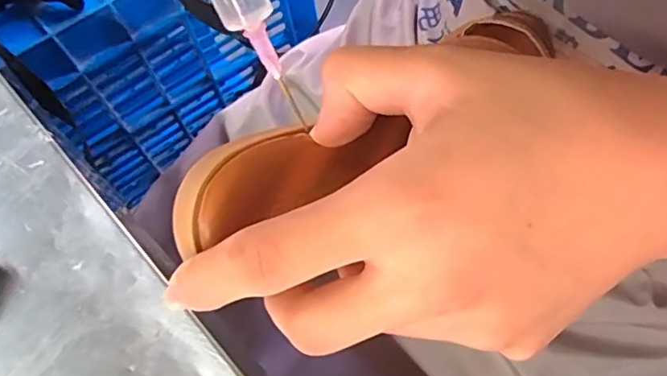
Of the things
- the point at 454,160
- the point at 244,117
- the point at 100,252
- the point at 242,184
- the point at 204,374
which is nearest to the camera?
the point at 454,160

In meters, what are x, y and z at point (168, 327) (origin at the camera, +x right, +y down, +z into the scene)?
(-0.081, 0.070, 0.271)

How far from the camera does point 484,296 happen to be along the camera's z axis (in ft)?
0.483

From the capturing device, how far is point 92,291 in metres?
0.284

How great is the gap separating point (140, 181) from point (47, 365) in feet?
1.555

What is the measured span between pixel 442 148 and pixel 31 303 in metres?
0.239

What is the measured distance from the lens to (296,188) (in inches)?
7.74

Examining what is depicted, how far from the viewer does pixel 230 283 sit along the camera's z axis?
0.159 meters

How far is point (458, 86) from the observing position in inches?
6.21

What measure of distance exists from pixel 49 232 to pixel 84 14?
0.982 feet

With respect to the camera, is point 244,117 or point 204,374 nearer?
point 204,374

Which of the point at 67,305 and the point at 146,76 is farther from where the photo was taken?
the point at 146,76

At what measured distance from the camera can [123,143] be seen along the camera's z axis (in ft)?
2.187

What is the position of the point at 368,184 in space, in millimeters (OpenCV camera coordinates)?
(10, -1, 151)

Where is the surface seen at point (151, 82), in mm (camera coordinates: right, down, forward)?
(-200, -116, 629)

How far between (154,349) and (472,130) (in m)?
0.199

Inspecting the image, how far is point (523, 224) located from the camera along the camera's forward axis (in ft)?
0.470

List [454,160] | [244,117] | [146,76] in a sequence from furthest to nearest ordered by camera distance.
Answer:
[146,76], [244,117], [454,160]

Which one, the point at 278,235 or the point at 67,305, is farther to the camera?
the point at 67,305

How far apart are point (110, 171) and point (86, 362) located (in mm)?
451

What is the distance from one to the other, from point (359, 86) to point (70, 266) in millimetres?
200

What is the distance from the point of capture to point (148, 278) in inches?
11.17

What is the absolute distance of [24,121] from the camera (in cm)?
33.6
